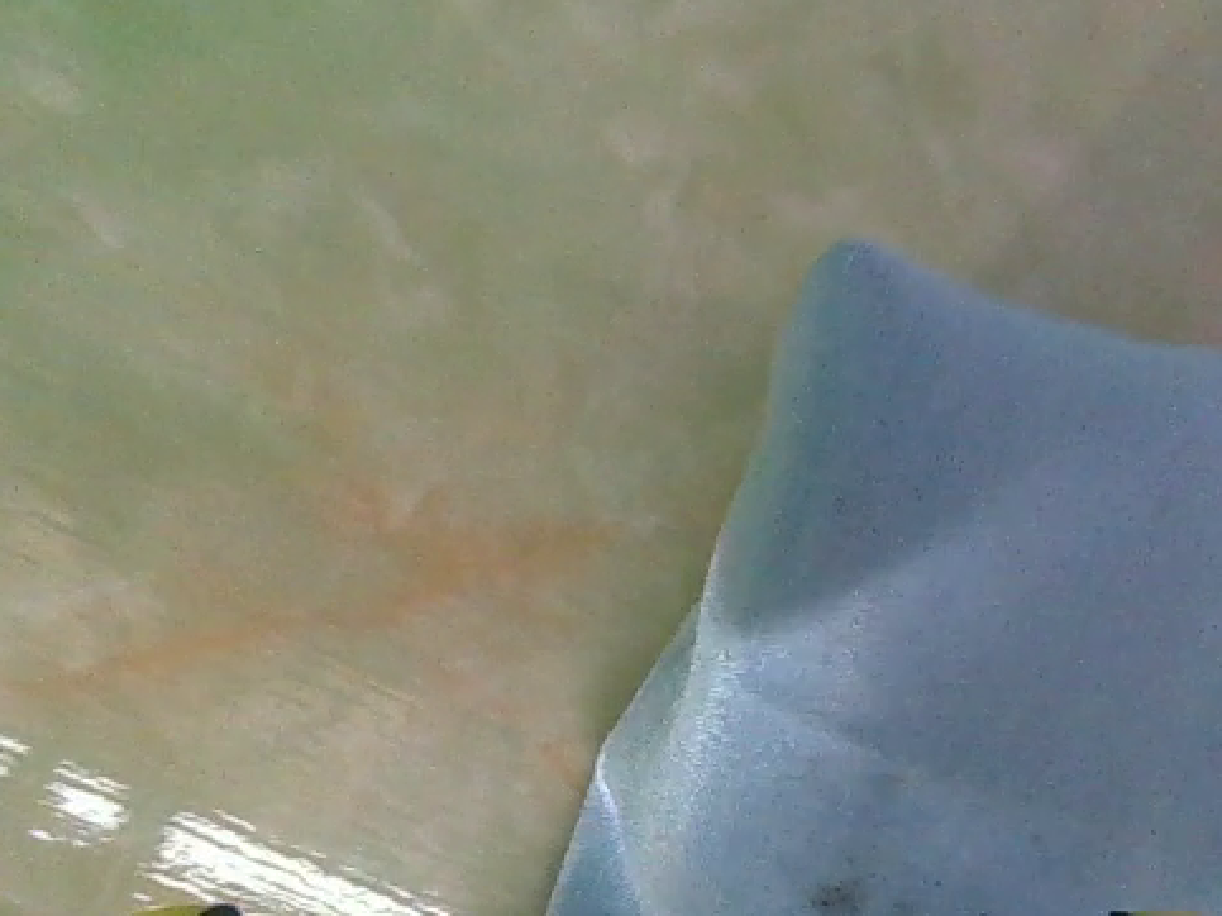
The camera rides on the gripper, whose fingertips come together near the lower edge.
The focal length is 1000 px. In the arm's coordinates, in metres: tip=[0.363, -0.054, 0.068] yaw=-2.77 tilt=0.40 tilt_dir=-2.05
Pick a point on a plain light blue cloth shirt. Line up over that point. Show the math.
Plain light blue cloth shirt: pixel (1079, 623)
Spot straight below the gripper: (567, 711)
Error right in the image ≈ 0.081 m
Error up in the image ≈ 0.009 m
Image right, in the arm's axes = (cos(yaw), sin(yaw)) = (cos(-2.77), sin(-2.77)) = (-0.932, -0.363)
Image up, in the arm's axes = (-sin(yaw), cos(yaw)) = (0.363, -0.932)
Move = error right × image right + error up × image up = 0.081 × (-0.932, -0.363) + 0.009 × (0.363, -0.932) = (-0.072, -0.038) m
Target = tip + move = (0.363, -0.054) + (-0.072, -0.038) = (0.291, -0.092) m
Distance to move = √((-0.072)² + (-0.038)²) = 0.081 m
Lined up before the move (within 0.02 m)? 0.081 ≥ 0.02, so no
